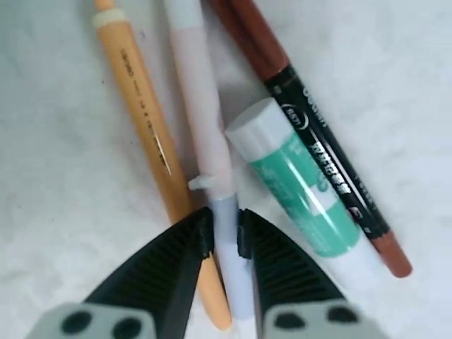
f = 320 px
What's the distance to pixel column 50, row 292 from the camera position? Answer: About 15.6 centimetres from the camera.
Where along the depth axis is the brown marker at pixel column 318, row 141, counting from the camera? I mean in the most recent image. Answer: About 12.8 centimetres from the camera.
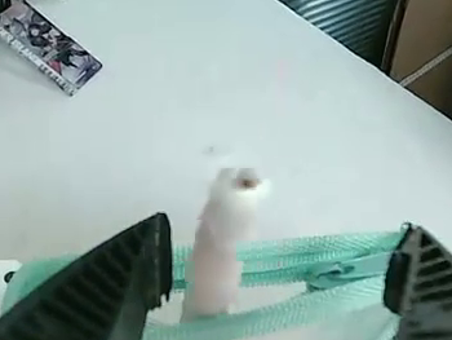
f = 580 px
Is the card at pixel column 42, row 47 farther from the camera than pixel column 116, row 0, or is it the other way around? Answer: The farther one is pixel column 116, row 0.
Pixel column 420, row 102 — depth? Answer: About 55.6 centimetres.
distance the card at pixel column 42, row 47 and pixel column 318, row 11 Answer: About 73.1 centimetres apart.
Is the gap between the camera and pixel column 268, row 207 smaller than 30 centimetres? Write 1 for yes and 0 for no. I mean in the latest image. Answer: 0
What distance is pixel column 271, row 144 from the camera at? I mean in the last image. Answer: 49.5 centimetres, roughly.
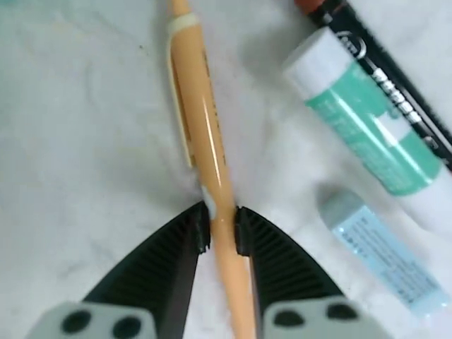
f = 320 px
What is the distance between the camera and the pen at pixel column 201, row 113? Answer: Somewhere near 11.5 centimetres.
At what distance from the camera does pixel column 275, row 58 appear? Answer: It's roughly 11.5 centimetres from the lens.
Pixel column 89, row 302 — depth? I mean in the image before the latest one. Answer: Somewhere near 10.2 centimetres.
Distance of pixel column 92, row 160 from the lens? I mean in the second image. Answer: It's roughly 45.7 centimetres from the lens.
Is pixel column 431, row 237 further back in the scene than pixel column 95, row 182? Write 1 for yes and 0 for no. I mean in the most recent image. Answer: 1
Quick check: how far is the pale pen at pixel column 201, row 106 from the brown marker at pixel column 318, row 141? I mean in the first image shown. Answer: Straight line: 4.8 centimetres.
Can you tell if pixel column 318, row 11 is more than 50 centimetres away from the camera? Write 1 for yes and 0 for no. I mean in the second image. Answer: 1
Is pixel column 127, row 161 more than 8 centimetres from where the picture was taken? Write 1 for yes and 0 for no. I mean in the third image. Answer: 1
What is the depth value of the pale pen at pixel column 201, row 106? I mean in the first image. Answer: Roughly 12.1 centimetres from the viewpoint.
